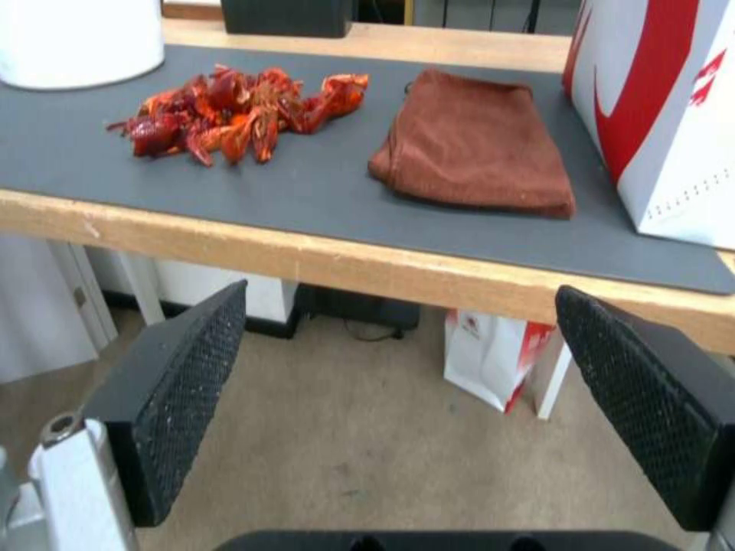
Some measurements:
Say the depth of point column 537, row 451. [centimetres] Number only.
98.6

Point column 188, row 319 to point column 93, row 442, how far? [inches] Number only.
1.3

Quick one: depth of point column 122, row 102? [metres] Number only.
0.414

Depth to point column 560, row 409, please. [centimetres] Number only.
106.1

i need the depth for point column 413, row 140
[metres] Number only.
0.305

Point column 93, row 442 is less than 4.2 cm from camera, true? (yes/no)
no

